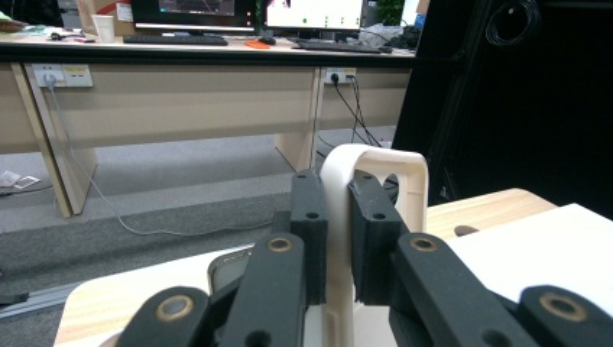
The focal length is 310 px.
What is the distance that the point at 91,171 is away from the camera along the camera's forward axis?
1771 millimetres

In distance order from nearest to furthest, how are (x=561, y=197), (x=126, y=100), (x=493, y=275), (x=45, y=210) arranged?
(x=493, y=275) < (x=561, y=197) < (x=126, y=100) < (x=45, y=210)

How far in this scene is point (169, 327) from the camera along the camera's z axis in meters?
0.050

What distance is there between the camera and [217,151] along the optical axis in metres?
2.214

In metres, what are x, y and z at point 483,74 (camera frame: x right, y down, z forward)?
(0.726, -0.406, 1.275)

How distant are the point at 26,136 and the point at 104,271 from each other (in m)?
0.625

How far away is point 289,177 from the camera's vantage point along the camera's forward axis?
195.4cm

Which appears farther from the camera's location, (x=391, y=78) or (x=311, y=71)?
(x=391, y=78)

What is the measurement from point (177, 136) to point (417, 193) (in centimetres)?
153.2

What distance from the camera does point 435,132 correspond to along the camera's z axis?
4.842ft

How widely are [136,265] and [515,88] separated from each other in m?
1.620

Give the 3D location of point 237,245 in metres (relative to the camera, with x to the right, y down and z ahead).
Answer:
(-0.304, 0.318, 1.398)

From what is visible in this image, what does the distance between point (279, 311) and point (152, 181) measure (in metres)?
1.954

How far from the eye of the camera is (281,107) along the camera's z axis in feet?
5.325

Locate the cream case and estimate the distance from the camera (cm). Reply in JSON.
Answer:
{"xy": [376, 155], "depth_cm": 11.9}

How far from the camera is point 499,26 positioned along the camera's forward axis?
117.4cm

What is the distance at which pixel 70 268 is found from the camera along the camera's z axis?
3.992 ft

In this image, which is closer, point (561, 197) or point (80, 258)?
point (561, 197)
